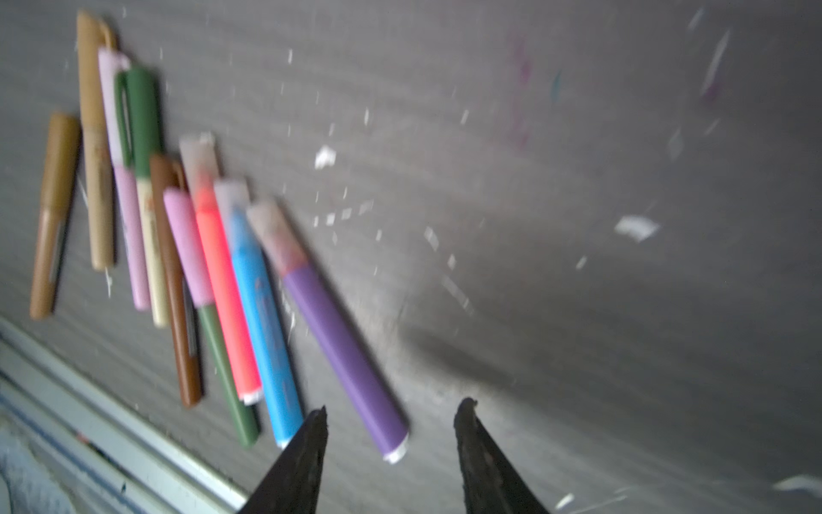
Within 0.04 m, is the end effector aimed at the translucent pinkish pen cap seen at <266, 218>?
(1) Yes
(2) No

2

Tell me the horizontal and vertical moves to align the end effector with the orange pen seen at <198, 154>.
(1) left by 0.10 m, then down by 0.07 m
(2) right by 0.10 m, then up by 0.07 m
(3) left by 0.10 m, then up by 0.07 m
(4) right by 0.10 m, then down by 0.07 m

3

Lateral offset direction of the purple pen seen at <366, 391> relative to the TCP: left or right?
(1) right
(2) left

2

up/down in my cam frame to face the pink cap seen at <178, 200>
(1) up
(2) down

1

left or right of the jaws: the pink cap seen at <178, 200>
(1) right
(2) left

2

